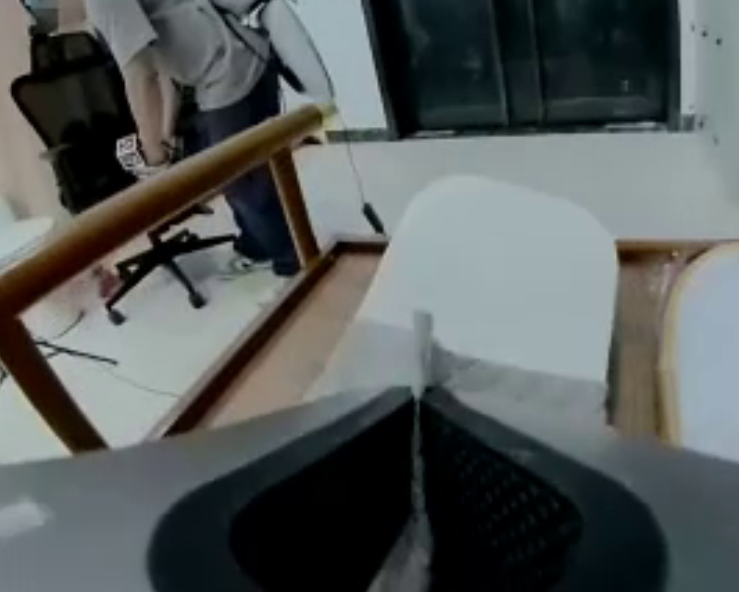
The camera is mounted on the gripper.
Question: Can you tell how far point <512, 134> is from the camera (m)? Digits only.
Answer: 2.344

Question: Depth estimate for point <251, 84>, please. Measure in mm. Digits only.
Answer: 1199

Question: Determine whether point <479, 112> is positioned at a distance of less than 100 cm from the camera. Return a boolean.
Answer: false

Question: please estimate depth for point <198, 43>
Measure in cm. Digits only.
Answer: 108.1

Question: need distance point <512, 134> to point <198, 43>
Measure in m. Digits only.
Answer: 1.915

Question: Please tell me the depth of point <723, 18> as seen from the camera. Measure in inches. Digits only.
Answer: 38.6

